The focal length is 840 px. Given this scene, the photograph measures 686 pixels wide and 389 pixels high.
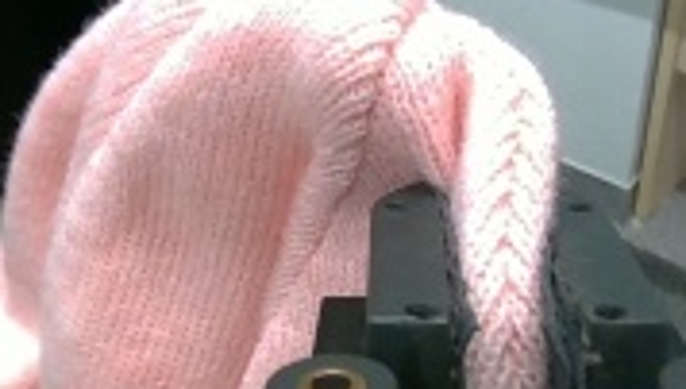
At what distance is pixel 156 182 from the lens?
0.138 metres

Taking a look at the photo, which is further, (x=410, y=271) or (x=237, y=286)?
(x=237, y=286)

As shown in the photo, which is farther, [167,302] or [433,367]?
[167,302]

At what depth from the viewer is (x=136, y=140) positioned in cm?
13.6

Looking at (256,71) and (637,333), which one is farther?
(256,71)

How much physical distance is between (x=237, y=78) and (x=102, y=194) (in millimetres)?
34

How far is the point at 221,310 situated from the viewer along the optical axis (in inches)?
5.70

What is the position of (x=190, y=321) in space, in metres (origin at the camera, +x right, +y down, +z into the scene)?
(-0.026, 0.022, 0.146)

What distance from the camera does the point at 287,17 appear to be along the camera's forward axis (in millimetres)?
119

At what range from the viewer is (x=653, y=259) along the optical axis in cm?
145.2

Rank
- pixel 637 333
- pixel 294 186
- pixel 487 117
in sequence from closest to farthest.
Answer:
pixel 637 333 < pixel 487 117 < pixel 294 186

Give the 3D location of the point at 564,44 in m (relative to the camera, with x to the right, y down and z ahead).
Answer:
(0.394, -0.266, 1.457)

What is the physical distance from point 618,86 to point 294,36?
1406 millimetres

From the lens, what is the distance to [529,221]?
3.62 inches

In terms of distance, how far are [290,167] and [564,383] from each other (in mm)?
59

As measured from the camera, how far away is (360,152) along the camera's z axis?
114 mm

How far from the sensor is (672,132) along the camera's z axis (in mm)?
1481

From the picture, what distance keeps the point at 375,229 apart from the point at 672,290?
1.414 meters

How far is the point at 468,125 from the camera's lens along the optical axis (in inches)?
4.19

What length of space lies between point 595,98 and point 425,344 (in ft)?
4.844

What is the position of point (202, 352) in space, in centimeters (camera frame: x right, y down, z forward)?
(-2.4, 2.8, 14.8)

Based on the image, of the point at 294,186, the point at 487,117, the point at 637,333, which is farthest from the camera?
the point at 294,186

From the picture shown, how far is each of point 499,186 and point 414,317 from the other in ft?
0.079
